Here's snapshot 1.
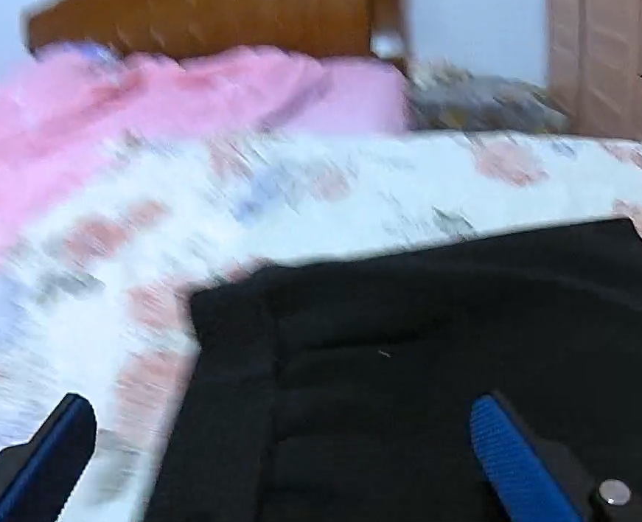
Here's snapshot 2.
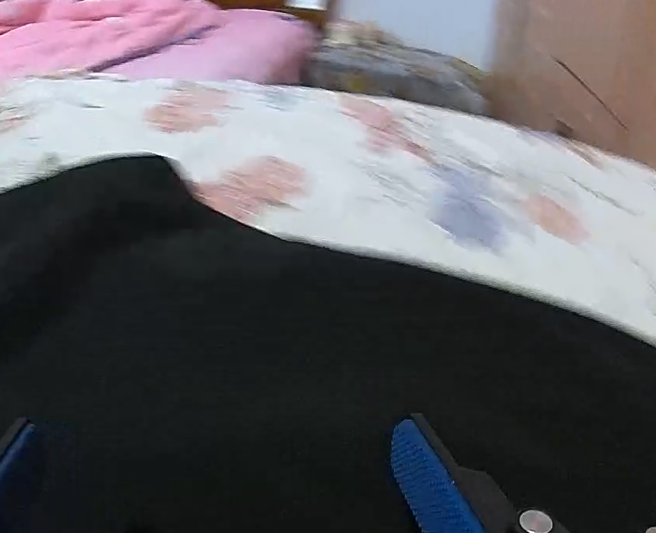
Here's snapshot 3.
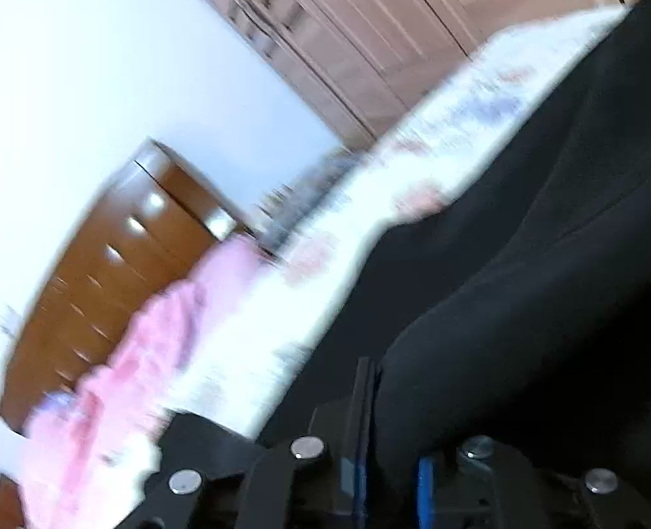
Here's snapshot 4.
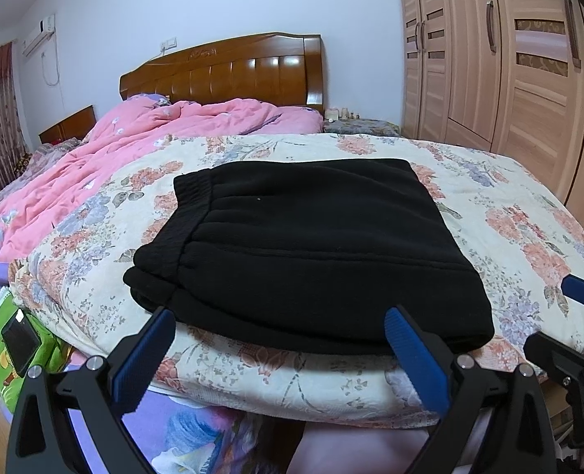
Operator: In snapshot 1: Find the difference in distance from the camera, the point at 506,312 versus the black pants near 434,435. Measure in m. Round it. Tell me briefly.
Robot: About 0.05 metres further away.
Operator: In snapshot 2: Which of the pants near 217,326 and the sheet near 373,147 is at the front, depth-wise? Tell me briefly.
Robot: The pants is closest.
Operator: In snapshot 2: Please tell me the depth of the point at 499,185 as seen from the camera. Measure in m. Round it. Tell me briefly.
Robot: It's 0.37 metres away.
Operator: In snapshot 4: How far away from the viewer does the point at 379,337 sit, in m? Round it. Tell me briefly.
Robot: The depth is 0.14 metres.
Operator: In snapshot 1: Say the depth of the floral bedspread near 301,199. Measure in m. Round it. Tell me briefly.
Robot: I'd estimate 0.48 metres.
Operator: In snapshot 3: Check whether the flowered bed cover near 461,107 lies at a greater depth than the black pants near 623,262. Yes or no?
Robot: Yes
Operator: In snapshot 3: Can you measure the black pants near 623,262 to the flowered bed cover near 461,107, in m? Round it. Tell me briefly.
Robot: About 0.44 metres apart.
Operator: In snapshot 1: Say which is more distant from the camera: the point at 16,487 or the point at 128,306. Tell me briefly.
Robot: The point at 128,306 is further.
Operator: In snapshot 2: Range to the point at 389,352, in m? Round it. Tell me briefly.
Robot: Its depth is about 0.21 metres.
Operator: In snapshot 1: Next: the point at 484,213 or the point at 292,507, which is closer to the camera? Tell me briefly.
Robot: The point at 292,507 is in front.
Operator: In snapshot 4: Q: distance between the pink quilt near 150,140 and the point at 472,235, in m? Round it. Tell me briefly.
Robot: That's roughly 1.11 metres.
